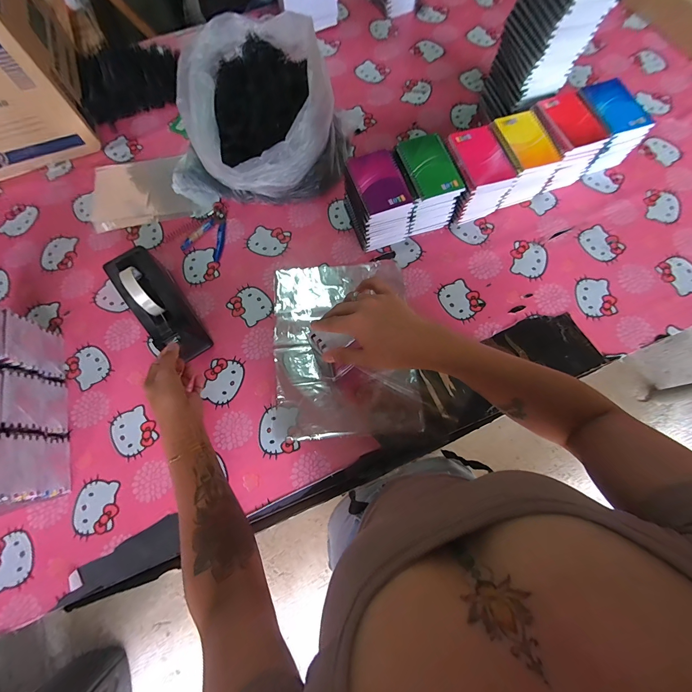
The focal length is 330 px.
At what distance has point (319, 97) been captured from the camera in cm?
59.6

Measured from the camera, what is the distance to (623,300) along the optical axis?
0.63m

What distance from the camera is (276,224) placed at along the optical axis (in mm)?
694

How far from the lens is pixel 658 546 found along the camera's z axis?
19.4cm

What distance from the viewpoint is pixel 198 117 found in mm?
625

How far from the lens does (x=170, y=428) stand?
1.365ft

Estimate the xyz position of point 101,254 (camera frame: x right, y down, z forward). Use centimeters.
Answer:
(-51.8, -19.4, 68.8)

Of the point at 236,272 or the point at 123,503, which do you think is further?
the point at 236,272

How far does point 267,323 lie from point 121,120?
2.233 ft

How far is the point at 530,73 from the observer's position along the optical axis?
0.62 meters

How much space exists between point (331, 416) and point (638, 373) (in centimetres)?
172.1

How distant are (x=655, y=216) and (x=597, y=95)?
28.2 cm

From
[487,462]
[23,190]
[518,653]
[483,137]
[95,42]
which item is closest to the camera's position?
[518,653]

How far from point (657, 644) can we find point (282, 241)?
0.70 meters

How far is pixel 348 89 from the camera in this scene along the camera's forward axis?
827mm

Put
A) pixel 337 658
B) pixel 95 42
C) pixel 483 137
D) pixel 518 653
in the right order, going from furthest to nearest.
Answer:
pixel 95 42
pixel 483 137
pixel 337 658
pixel 518 653

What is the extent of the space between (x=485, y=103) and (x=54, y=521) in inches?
47.28

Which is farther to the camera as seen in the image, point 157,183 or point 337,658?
point 157,183

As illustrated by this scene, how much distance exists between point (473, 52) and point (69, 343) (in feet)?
3.89

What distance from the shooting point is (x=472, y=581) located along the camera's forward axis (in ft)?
0.73

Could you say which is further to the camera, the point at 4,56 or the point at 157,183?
the point at 157,183

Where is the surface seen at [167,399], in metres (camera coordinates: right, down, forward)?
(-0.232, 0.069, 0.422)

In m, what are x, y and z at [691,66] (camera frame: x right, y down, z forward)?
(0.886, -0.717, 0.834)
